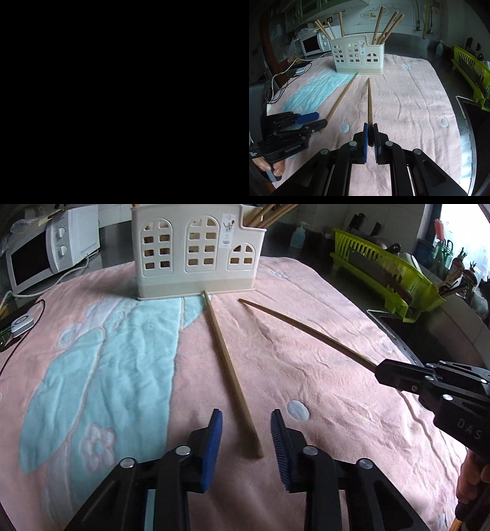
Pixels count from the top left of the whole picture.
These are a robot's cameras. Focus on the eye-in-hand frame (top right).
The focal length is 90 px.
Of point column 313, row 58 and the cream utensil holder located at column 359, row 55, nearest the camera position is the cream utensil holder located at column 359, row 55.
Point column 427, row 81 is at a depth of 0.279 meters.
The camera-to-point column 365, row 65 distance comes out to 0.303 meters.
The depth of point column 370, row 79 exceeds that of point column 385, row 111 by 0.094 meters.
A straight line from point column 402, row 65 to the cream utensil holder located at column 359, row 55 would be 0.193 meters long.
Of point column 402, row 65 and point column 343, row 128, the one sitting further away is point column 402, row 65.
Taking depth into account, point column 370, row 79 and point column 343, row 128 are 0.184 meters apart.
